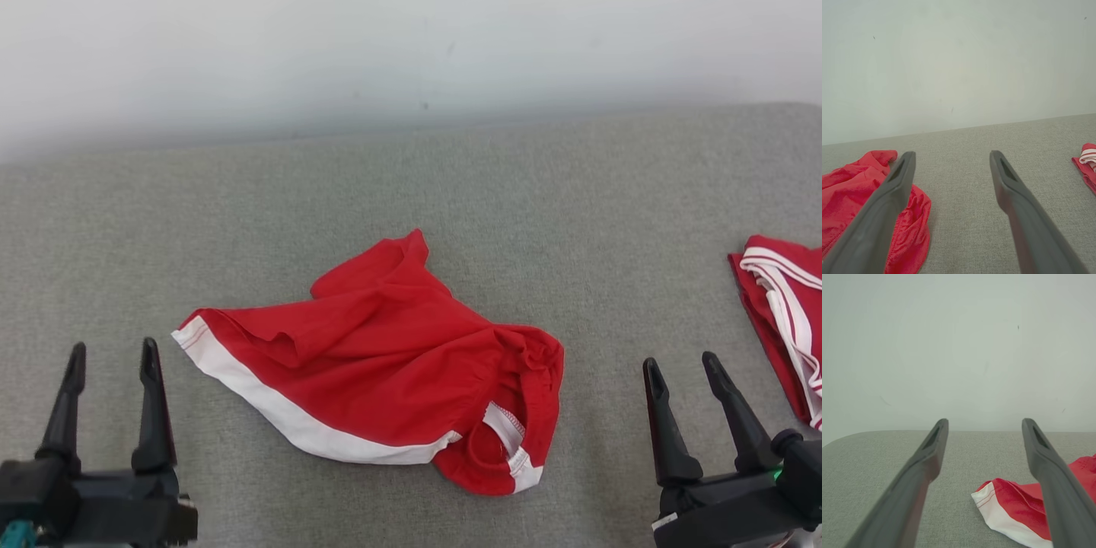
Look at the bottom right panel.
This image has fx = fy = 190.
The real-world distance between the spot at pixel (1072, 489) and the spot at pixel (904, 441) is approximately 37 centimeters.
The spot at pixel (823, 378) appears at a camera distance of 57 centimeters.
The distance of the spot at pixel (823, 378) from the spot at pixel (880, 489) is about 46 centimeters.
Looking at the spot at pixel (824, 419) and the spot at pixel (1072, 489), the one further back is the spot at pixel (824, 419).
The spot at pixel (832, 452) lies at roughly 39 centimeters from the camera.
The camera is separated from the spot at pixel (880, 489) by 27 centimeters.
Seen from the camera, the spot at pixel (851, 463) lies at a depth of 34 centimeters.
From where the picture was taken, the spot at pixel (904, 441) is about 39 centimeters away.
